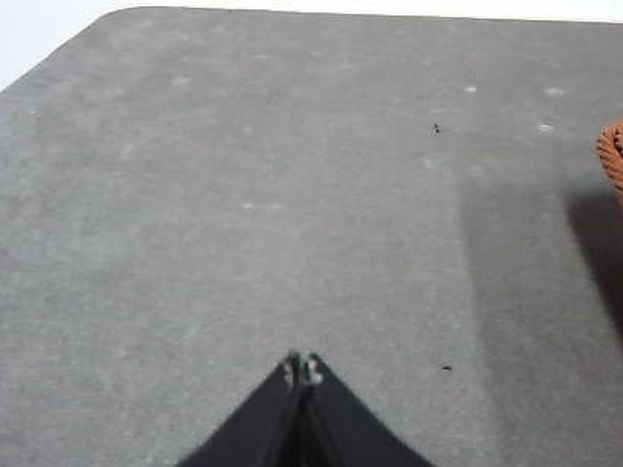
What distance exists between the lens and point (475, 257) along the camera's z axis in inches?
14.40

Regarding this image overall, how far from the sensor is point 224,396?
0.281 meters

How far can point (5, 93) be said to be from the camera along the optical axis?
54.9cm

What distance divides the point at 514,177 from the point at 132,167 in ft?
0.782

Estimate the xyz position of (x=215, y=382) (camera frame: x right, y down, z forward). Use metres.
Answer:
(-0.039, 0.061, 0.288)

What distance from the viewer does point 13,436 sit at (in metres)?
0.262

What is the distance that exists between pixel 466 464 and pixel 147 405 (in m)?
0.123

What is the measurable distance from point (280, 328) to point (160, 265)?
7.8 cm

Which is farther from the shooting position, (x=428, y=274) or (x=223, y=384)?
(x=428, y=274)

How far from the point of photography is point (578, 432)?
26.9cm

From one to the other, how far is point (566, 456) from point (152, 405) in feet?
0.517

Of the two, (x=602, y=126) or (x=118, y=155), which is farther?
(x=602, y=126)

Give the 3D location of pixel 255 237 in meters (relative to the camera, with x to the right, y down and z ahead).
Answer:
(-0.030, 0.002, 0.378)

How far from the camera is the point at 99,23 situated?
0.716 meters

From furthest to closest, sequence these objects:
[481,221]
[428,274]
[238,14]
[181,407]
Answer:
[238,14] → [481,221] → [428,274] → [181,407]

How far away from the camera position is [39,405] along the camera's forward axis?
0.902ft

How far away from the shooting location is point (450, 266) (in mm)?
358

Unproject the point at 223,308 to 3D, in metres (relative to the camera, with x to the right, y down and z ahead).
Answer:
(-0.041, 0.035, 0.327)

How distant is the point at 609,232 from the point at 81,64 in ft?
1.495

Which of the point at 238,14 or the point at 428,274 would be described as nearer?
the point at 428,274

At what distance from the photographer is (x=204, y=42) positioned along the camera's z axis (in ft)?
2.160

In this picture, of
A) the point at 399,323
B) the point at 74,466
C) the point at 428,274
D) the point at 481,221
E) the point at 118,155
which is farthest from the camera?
the point at 118,155
